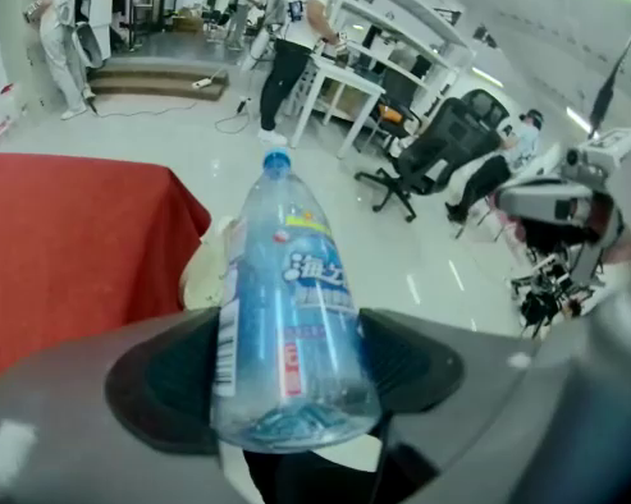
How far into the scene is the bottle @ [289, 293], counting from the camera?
About 0.07 m from the camera.
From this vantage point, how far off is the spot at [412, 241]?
Its depth is about 1.62 m.
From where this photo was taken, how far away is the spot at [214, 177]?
Close to 1.09 m.
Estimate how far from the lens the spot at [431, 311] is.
Maybe 1.33 m.
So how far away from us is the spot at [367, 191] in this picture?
1.70 m or so.
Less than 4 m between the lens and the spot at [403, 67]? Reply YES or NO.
YES
